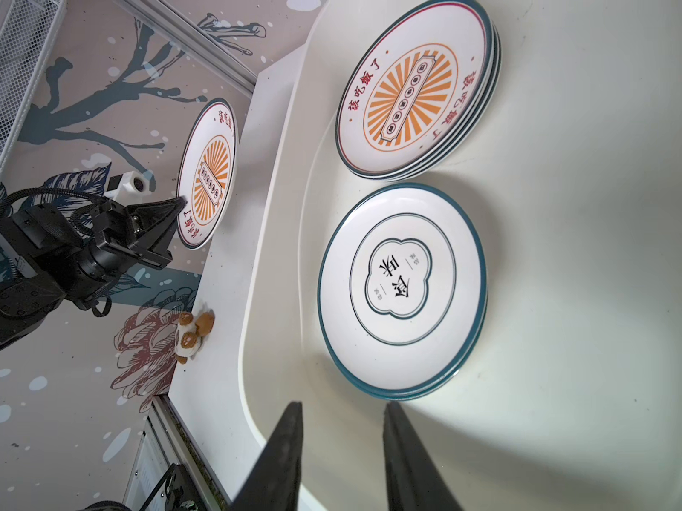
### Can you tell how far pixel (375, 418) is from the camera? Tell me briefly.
I'd estimate 26.8 cm.

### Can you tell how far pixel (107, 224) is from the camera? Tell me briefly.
I'd estimate 37.2 cm.

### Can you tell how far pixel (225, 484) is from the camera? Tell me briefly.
I'd estimate 41.1 cm.

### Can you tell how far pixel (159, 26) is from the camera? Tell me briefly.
I'd estimate 57.8 cm.

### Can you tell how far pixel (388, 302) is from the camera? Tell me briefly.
I'd estimate 27.7 cm.

